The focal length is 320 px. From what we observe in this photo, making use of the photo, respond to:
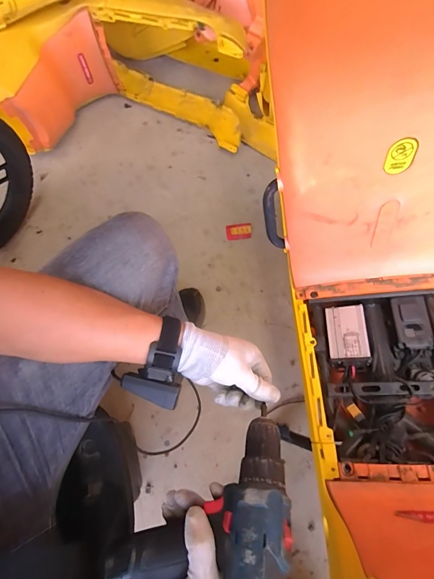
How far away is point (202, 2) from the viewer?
914mm

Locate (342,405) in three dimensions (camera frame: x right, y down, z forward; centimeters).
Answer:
(22.3, 20.7, 57.0)

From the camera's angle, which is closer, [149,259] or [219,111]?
[149,259]

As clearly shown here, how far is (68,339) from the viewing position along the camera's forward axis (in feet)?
1.01

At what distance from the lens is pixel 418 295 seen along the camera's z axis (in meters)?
0.60

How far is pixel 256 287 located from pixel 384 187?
489 millimetres

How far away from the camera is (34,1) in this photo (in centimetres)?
89.4

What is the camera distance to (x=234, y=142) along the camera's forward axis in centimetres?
102.4

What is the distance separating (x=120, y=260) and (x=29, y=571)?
12.55 inches

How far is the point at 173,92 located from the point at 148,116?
0.411 feet

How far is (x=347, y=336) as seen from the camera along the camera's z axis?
1.955ft

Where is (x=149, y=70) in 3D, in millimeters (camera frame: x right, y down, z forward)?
(-241, -770, 1185)

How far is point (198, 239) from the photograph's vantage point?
3.077 ft

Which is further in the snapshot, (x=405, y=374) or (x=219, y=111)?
(x=219, y=111)

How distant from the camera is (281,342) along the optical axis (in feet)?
2.75

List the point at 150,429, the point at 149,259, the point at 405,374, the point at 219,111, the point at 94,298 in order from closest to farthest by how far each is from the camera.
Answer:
the point at 94,298 → the point at 149,259 → the point at 405,374 → the point at 150,429 → the point at 219,111

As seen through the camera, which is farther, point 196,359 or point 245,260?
point 245,260

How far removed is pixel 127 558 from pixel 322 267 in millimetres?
512

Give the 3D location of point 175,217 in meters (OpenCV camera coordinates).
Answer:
(-0.124, -0.212, 0.974)

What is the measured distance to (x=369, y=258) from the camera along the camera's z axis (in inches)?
22.77

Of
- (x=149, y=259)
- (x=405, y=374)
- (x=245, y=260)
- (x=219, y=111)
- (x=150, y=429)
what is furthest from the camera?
(x=219, y=111)

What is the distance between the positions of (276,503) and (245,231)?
2.443 feet

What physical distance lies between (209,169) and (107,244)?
2.434ft
